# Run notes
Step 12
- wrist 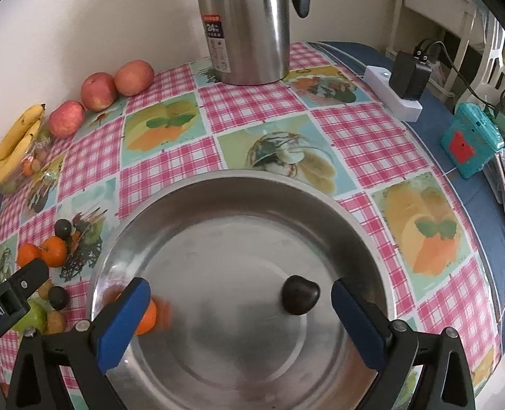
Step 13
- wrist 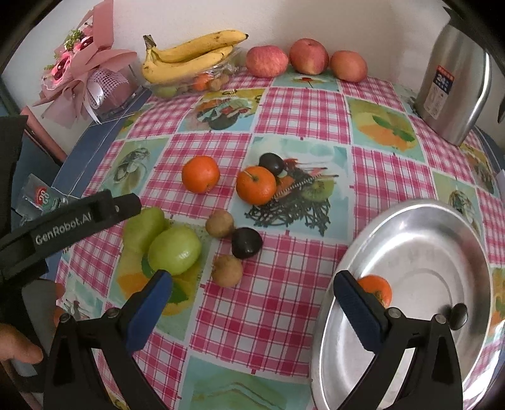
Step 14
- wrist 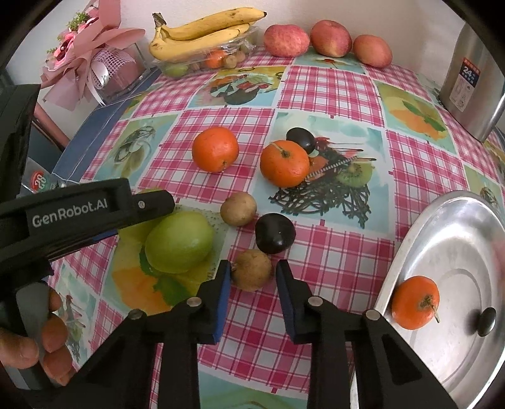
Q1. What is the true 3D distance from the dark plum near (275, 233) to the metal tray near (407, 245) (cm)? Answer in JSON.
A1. {"answer_cm": 8.4}

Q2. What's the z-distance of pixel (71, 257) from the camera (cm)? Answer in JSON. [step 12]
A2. {"answer_cm": 18.1}

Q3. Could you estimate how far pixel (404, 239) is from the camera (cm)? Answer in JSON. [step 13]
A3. {"answer_cm": 14.3}

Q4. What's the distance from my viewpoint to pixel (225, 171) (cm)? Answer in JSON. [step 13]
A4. {"answer_cm": 21.3}

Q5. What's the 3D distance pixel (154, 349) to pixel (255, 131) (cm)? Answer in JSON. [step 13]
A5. {"answer_cm": 27.9}

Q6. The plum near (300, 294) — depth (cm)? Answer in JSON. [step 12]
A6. {"answer_cm": 13.8}

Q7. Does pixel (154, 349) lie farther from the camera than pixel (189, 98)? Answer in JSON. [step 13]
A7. {"answer": false}

